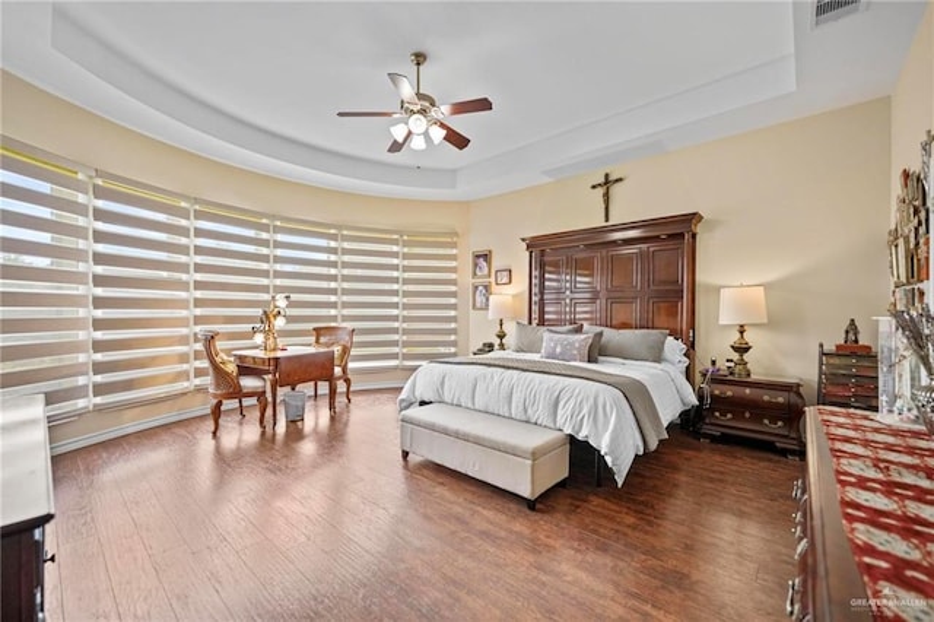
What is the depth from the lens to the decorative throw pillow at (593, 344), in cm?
389.3
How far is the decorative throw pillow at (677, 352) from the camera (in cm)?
395.7
